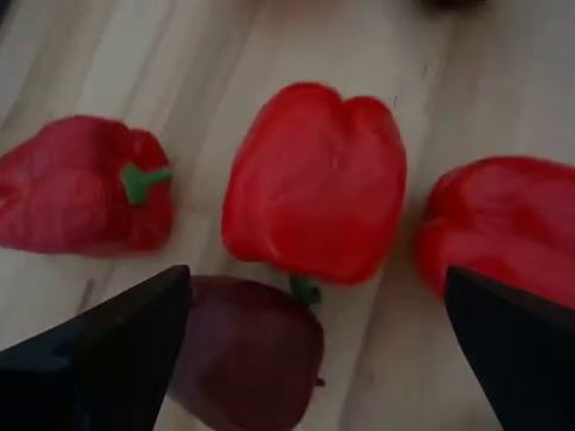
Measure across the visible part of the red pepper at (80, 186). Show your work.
Actual size ≈ 5.9 cm
Edge pixels: (79, 252), (82, 116)
Size in the image = √((82 − 79)² + (252 − 116)²) = 136 px
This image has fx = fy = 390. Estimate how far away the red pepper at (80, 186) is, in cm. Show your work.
Distance = focal length × actual size / size in the image = 390 × 5.9 / 136 = 16.9 cm
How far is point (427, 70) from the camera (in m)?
0.23
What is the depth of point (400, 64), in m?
0.23
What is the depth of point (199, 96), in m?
0.23
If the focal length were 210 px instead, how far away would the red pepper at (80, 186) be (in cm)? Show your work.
Distance = focal length × actual size / size in the image = 210 × 5.9 / 136 = 9.1 cm
